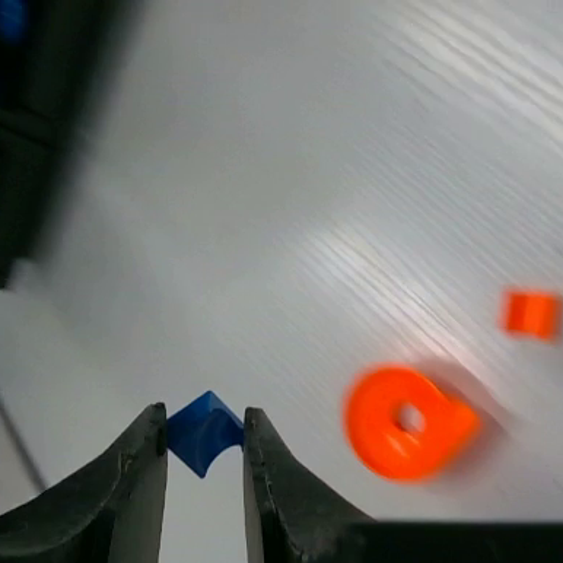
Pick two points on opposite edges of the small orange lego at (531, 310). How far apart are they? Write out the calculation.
Real size: about 1.6 cm
Edge pixels: (527, 334), (536, 290)
Apparent size = sqrt((536 - 527)^2 + (334 - 290)^2) = 45 px
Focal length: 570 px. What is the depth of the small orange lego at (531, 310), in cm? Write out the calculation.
Depth = focal length * real size / apparent size = 570 * 1.6 / 45 = 20.3 cm
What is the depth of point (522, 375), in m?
0.209
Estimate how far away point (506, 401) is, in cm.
21.4
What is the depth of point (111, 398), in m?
0.395
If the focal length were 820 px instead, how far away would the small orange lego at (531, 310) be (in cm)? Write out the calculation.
Depth = focal length * real size / apparent size = 820 * 1.6 / 45 = 29.2 cm
